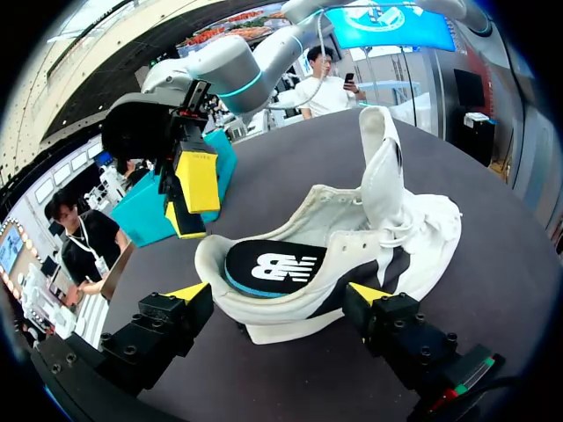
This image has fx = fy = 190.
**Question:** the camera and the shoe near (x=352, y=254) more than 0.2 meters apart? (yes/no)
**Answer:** No.

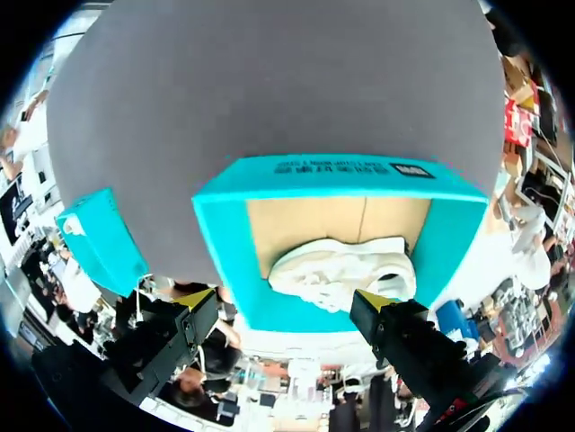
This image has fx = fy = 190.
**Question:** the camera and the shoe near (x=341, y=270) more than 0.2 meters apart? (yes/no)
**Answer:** Yes.

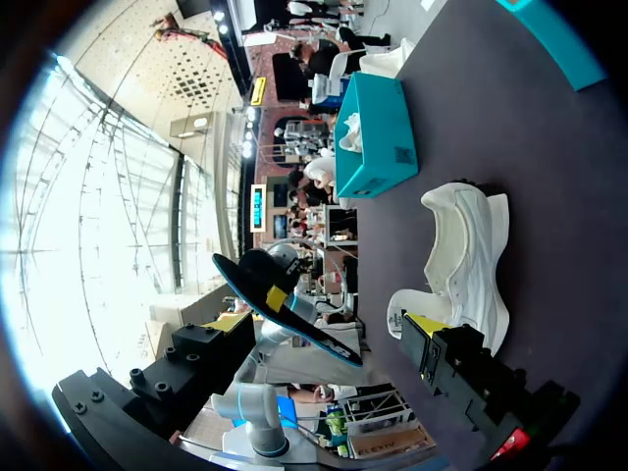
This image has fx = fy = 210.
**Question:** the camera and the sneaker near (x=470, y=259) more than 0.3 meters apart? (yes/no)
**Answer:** No.

